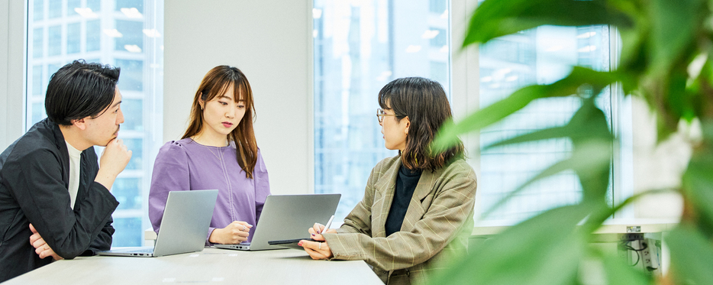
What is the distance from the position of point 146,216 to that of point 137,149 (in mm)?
437

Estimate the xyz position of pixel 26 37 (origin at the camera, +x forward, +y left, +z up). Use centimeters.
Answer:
(292, 197, 62)

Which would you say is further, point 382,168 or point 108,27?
point 108,27

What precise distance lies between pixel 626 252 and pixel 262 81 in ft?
10.6

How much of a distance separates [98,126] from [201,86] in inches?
20.1

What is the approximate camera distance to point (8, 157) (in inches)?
57.5

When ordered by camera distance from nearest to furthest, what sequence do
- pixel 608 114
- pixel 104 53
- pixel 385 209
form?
pixel 608 114 → pixel 385 209 → pixel 104 53

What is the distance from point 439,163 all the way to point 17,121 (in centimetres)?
255

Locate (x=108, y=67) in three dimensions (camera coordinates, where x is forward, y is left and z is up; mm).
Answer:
(1700, 865, 260)

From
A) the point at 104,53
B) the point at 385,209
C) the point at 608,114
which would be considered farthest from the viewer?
the point at 104,53

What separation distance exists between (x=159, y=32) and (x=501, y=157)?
3.42 m

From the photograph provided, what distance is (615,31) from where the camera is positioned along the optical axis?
0.21m

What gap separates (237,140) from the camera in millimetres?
2167

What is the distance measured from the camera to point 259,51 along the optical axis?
10.8 ft

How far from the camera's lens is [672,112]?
207 mm

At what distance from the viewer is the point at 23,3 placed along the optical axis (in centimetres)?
290

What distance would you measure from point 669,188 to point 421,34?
11.7 feet

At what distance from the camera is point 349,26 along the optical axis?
3558 mm

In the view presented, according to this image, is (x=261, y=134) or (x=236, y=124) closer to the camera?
(x=236, y=124)

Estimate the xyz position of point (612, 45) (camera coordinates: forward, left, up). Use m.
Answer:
(0.23, -0.12, 0.05)

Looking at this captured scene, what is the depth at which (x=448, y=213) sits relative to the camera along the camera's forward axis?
1.61 m

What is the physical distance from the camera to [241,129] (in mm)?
2186

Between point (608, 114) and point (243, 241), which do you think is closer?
point (608, 114)
